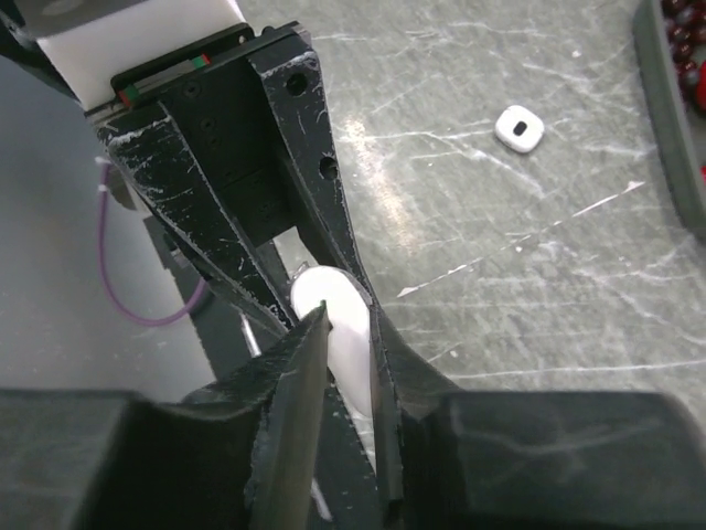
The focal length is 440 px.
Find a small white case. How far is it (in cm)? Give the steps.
Location: (519, 127)
Endpoints: (500, 116), (538, 142)
Size in pixels = √((538 − 500)² + (142 − 116)²) = 46 px
Physical size ≈ 5.3 cm
Depth = focal length × physical size ÷ size in pixels = 440 × 5.3 ÷ 46 = 50.7 cm
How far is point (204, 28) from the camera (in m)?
0.14
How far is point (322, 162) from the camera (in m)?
0.17
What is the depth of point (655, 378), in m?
0.49
